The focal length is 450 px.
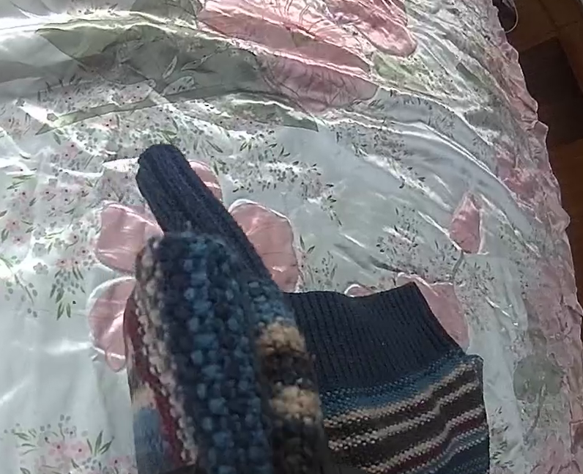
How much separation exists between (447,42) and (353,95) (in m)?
0.351

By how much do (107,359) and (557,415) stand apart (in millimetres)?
702

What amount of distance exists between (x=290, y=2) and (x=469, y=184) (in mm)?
330

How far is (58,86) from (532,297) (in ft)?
2.183

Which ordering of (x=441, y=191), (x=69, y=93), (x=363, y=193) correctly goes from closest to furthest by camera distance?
(x=69, y=93) < (x=363, y=193) < (x=441, y=191)

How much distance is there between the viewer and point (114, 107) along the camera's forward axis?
0.316m

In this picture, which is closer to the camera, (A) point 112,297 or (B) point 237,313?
(B) point 237,313

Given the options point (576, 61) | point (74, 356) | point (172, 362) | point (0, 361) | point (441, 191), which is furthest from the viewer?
point (576, 61)

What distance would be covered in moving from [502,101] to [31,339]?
2.783 feet

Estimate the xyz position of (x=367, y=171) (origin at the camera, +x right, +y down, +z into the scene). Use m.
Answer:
(0.080, -0.071, 0.469)

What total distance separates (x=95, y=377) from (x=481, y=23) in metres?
1.023

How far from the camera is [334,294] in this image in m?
0.381

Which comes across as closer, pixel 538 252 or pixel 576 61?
pixel 538 252

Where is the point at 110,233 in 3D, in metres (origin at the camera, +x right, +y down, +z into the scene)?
(-0.122, -0.006, 0.291)

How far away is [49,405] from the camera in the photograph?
22.0 centimetres

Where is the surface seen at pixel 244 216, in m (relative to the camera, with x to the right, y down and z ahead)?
(-0.038, -0.017, 0.368)

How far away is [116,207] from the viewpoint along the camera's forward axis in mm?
299

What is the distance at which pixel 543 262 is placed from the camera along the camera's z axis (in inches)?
27.07

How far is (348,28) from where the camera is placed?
0.541 metres

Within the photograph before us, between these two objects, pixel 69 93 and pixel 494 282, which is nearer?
pixel 69 93

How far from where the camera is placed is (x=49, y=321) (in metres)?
0.241

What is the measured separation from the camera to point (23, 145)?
0.263 meters

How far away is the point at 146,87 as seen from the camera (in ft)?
1.108
